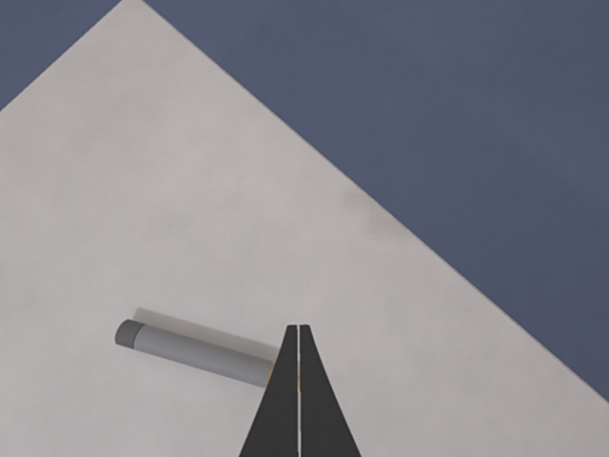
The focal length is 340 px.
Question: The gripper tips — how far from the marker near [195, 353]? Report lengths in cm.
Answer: approx 11.0 centimetres

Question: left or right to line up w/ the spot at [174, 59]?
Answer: Pretty sure it's left.

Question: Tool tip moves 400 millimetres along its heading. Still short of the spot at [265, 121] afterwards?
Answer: no

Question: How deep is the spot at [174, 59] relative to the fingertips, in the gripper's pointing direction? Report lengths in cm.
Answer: Close to 19.4 centimetres.

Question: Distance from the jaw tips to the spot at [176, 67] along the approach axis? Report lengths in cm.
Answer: The spot at [176, 67] is 19.0 centimetres ahead.

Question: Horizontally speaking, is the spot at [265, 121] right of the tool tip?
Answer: no

